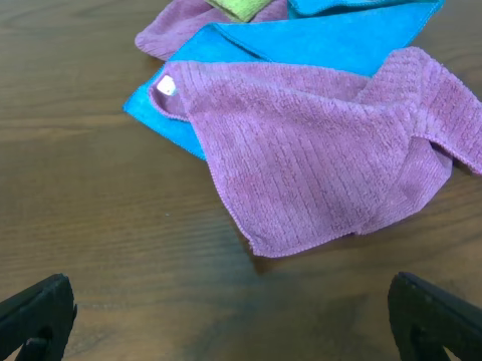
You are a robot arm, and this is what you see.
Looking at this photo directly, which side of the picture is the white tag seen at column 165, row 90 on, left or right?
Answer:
left
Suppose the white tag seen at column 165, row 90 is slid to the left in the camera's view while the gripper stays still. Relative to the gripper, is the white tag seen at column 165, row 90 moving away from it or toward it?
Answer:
away from it
